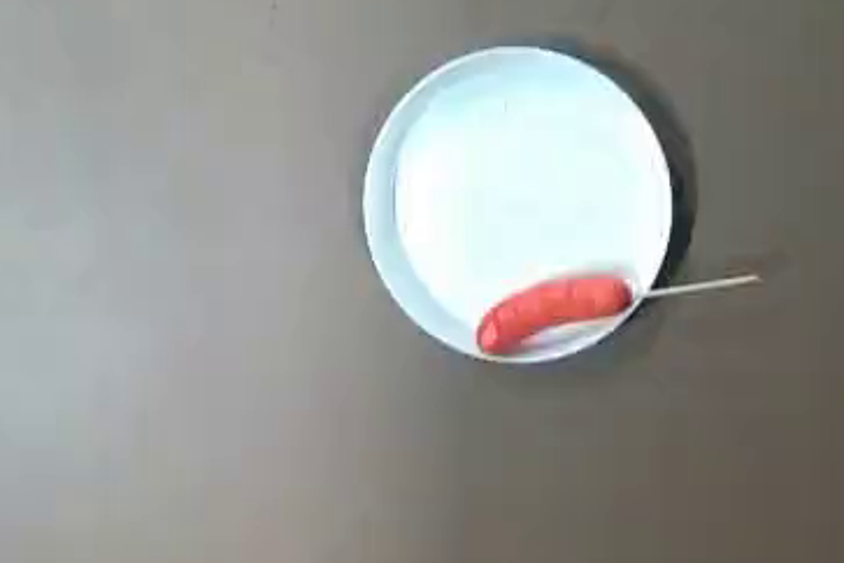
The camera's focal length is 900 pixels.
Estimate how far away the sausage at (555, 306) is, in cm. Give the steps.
Real size ~ 9.6 cm
Edges: (477, 334), (626, 282)
Size in pixels = sqrt((626 - 477)**2 + (334 - 282)**2) = 158 px
Depth = focal length * real size / size in pixels = 900 * 9.6 / 158 = 54.7 cm
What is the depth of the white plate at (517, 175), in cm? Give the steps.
Real size ~ 18.5 cm
Edges: (517, 47), (517, 361)
Size in pixels = 361 - 47 = 314 px
Depth = focal length * real size / size in pixels = 900 * 18.5 / 314 = 53.0 cm
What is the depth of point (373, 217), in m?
0.546
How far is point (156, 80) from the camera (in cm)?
54.0
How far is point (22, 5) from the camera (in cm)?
53.1
